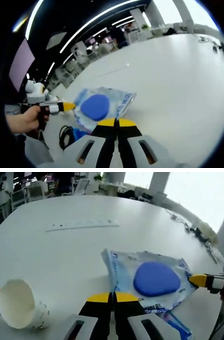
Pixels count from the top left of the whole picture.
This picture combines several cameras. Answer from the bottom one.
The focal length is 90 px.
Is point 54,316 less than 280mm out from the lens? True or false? True.
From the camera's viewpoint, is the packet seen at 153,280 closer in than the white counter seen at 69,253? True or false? True.
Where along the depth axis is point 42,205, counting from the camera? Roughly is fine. 451mm.
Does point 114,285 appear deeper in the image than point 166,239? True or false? False.
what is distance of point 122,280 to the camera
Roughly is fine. 140mm.
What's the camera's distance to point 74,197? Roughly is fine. 633mm.
